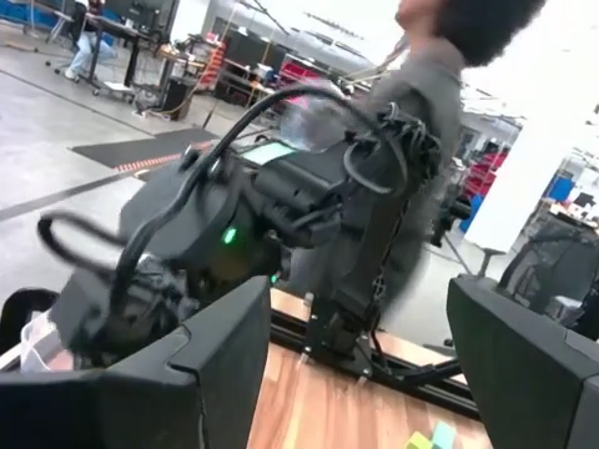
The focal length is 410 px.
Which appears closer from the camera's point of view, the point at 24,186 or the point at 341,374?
the point at 341,374

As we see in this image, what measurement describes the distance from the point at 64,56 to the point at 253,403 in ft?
24.248

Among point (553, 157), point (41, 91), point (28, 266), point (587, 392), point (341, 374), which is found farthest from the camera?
point (41, 91)

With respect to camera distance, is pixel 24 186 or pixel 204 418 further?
pixel 24 186

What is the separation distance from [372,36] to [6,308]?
5.015 meters

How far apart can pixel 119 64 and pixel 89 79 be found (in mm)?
442

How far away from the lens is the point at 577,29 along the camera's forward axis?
4.124 m

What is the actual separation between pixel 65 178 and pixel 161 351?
3.412 metres

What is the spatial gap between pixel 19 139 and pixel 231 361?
4.007 meters

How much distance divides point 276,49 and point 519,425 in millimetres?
5556

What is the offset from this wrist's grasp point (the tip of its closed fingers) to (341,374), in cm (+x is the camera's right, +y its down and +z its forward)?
(5.2, 23.4, 56.9)

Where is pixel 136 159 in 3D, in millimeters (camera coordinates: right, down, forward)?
(-1524, -618, 3946)

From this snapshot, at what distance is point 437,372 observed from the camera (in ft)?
2.236

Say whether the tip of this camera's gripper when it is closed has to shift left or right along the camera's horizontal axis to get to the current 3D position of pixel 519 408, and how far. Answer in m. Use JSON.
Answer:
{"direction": "right", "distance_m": 0.021}

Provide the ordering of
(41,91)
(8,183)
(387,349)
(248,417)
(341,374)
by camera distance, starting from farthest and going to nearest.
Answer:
(41,91), (8,183), (387,349), (341,374), (248,417)

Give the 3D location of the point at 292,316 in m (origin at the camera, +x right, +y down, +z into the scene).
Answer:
(-0.011, 0.172, 0.763)

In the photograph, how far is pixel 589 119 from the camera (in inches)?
167.34

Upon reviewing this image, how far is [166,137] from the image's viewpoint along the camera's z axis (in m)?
5.031

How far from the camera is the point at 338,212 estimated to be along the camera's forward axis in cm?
27.3

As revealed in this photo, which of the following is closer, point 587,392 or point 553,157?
point 587,392

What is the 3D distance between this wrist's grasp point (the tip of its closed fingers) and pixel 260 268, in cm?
17.7

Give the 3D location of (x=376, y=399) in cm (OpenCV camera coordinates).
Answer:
(12.6, 28.7, 65.0)

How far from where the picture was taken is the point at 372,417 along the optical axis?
0.610m

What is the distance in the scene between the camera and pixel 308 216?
0.866 feet

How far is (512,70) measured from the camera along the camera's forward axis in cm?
442.5

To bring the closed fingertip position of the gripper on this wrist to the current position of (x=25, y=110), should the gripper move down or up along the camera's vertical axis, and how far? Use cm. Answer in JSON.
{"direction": "up", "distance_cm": 109.3}

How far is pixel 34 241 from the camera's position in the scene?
2206 millimetres
